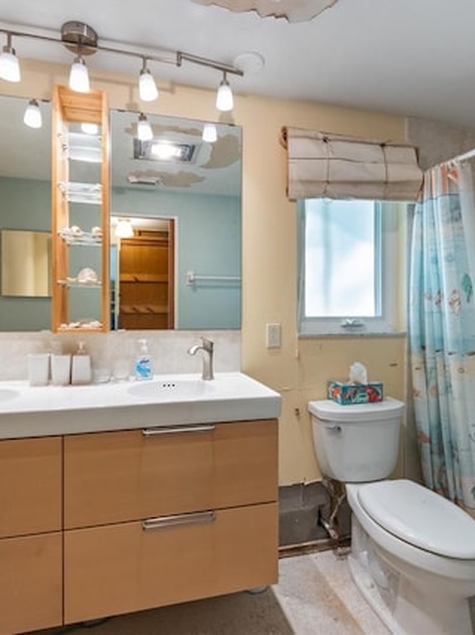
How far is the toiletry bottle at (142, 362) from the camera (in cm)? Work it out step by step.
Edge pixels: (141, 338), (144, 380)
Actual size: about 17.1 cm
Size in the image = sqrt((144 - 141)^2 + (380 - 338)^2) = 42 px
Focal length: about 370 px
Depth = focal length * actual size / size in the image = 370 * 17.1 / 42 = 150.6 cm
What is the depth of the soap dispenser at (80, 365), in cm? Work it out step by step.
Edge pixels: (82, 341), (81, 384)
Actual size: about 16.8 cm
Size in the image = sqrt((82 - 81)^2 + (384 - 341)^2) = 43 px
Depth = focal length * actual size / size in the image = 370 * 16.8 / 43 = 144.6 cm
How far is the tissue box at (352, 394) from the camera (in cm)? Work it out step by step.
Edge pixels: (327, 393), (383, 394)
Actual size: about 25.7 cm
Size in the image = sqrt((383 - 327)^2 + (394 - 393)^2) = 56 px
Depth = focal length * actual size / size in the image = 370 * 25.7 / 56 = 169.8 cm
